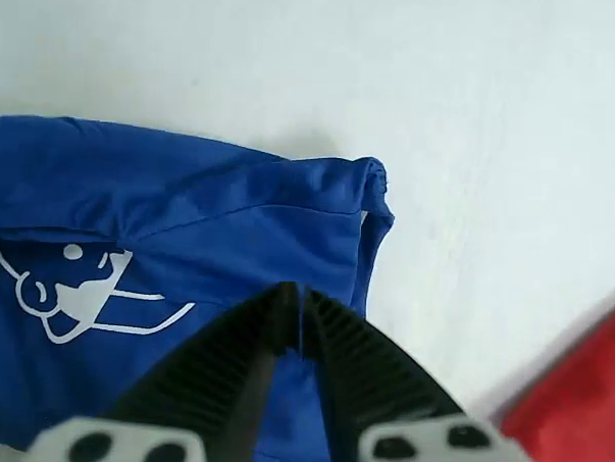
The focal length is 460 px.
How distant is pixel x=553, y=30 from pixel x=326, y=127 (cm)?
16.4 centimetres.
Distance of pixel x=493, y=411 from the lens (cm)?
27.6 centimetres.
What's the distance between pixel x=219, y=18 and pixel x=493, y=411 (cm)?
29.1 centimetres.
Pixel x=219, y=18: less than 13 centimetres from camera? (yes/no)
No.
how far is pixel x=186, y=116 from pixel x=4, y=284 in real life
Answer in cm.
13.9 centimetres.
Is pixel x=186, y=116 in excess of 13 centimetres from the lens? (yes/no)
Yes.
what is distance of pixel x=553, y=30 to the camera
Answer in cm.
29.8 centimetres.
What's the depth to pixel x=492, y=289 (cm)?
28.2 centimetres.
